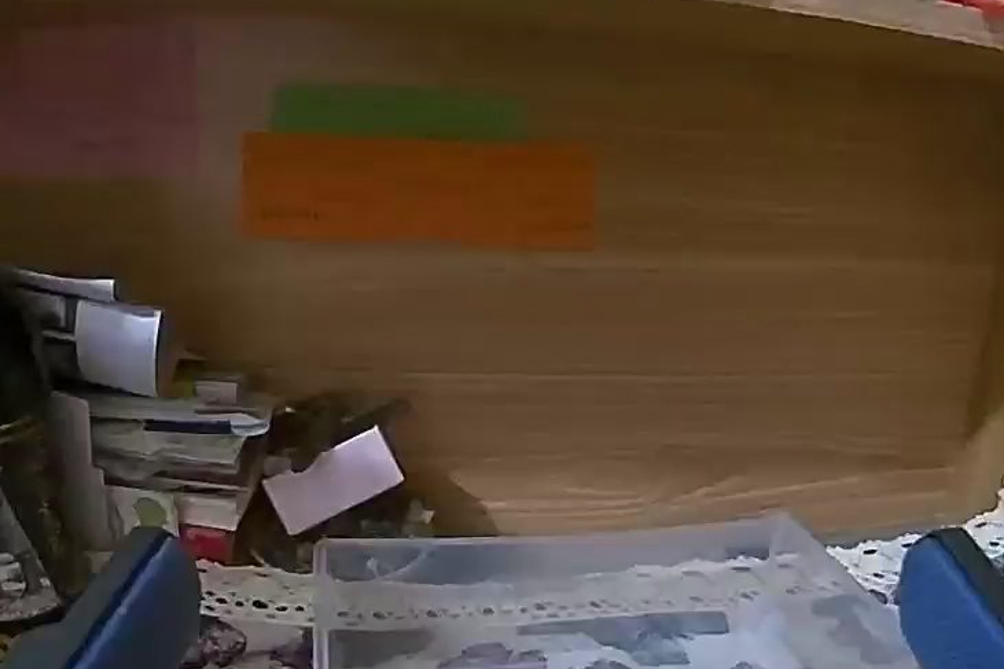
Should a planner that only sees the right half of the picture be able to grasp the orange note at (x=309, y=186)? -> no
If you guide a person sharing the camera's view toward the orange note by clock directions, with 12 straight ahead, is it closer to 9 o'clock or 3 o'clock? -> 9 o'clock
